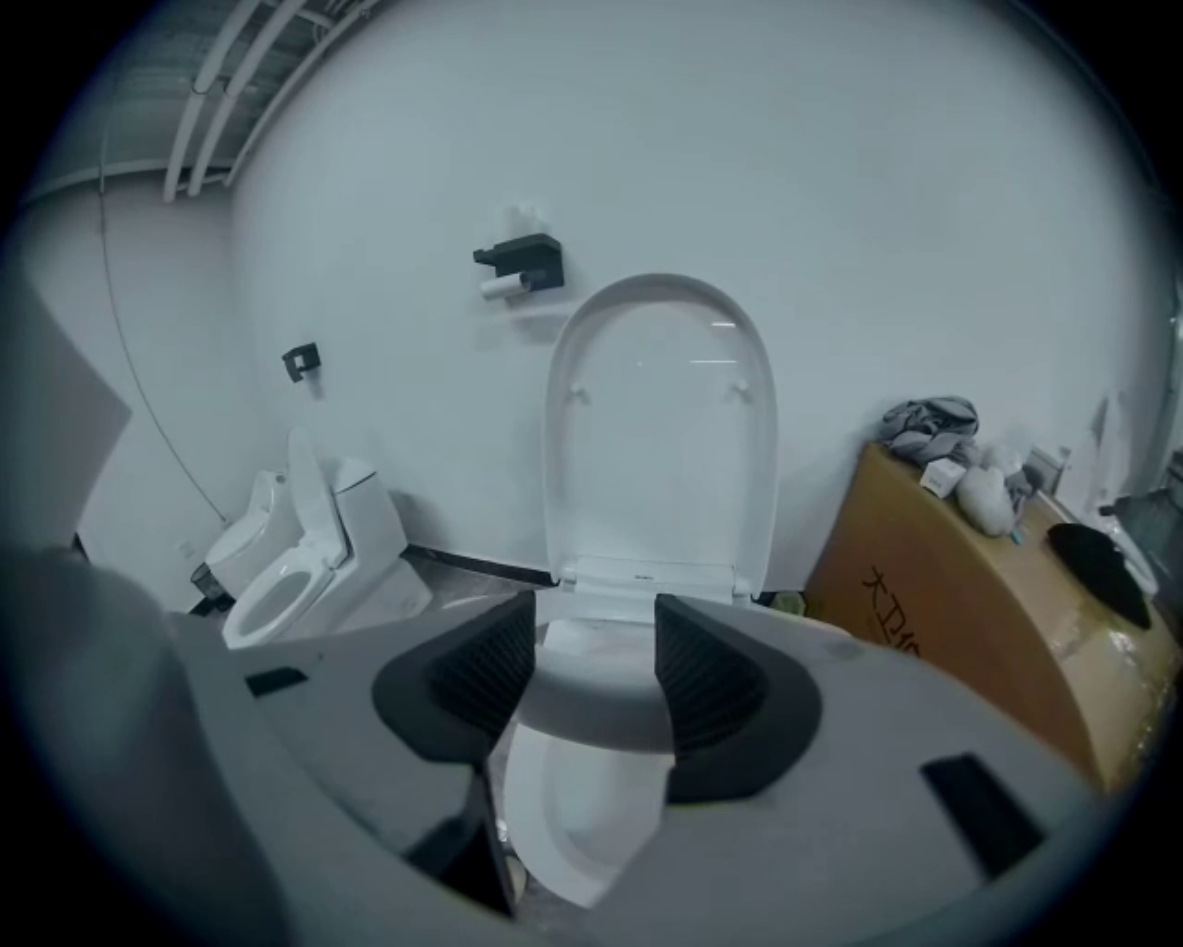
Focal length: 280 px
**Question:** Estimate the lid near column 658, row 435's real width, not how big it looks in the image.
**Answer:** 37.1 cm

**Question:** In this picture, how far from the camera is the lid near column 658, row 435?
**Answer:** 45.6 cm

